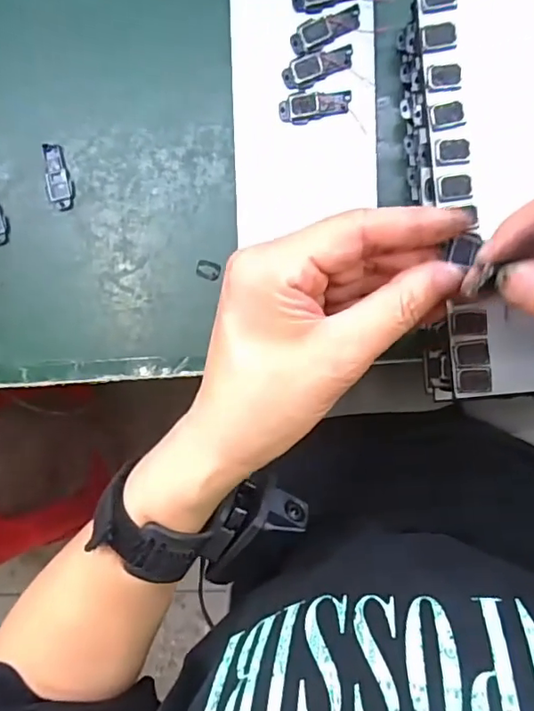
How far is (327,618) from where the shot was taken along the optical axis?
0.770 ft

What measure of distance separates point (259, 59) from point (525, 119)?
0.148 meters

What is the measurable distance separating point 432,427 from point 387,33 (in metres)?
0.282

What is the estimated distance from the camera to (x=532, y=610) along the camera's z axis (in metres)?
0.225

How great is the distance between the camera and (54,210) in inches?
13.21

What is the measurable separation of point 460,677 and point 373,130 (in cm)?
26.6

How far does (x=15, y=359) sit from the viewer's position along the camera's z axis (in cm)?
34.3

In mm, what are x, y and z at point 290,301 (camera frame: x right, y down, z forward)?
(9, -20, 205)

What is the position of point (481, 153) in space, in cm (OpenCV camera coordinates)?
(10.5, -9.9, 26.8)

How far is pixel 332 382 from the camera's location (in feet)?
0.696

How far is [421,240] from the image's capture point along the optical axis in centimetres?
21.2

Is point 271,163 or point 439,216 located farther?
point 271,163

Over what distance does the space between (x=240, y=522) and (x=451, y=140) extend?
21.7 centimetres

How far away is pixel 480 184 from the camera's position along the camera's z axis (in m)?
0.269

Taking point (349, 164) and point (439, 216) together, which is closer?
point (439, 216)

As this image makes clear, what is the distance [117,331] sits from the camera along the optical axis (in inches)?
13.21

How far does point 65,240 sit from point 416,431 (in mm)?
297

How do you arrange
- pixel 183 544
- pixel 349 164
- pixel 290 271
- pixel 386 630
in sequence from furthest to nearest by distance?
pixel 349 164 > pixel 183 544 > pixel 386 630 > pixel 290 271

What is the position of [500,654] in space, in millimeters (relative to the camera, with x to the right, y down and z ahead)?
(90, 115, 211)

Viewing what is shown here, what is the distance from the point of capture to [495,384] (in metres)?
0.276

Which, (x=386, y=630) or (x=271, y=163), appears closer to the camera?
(x=386, y=630)

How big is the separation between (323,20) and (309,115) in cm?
5.2

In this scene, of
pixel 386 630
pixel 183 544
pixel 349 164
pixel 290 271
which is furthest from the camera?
pixel 349 164
